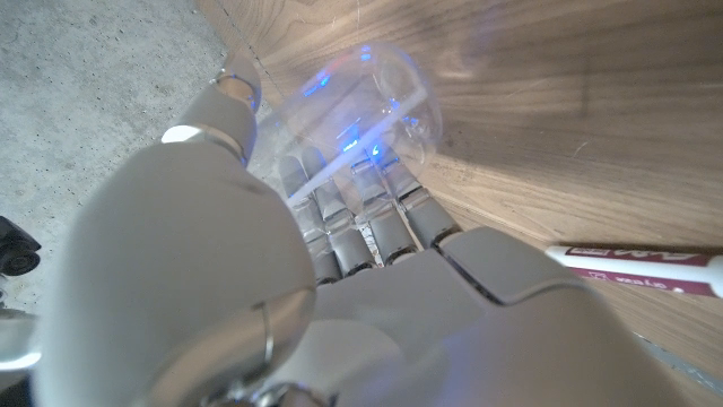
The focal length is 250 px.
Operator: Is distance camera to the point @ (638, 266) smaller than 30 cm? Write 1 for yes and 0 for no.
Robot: 1
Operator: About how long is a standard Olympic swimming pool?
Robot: A standard Olympic swimming pool is 50 metres long.
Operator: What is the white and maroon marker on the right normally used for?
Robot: It is normally used for writing or drawing on a surface.
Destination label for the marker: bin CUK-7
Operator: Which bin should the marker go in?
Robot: Bin CUK-7.
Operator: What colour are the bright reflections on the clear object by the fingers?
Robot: Blue.
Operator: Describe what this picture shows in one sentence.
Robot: A grey robotic hand reaches around a clear, shiny object on a wooden surface, with a white and maroon marker lying to the right.
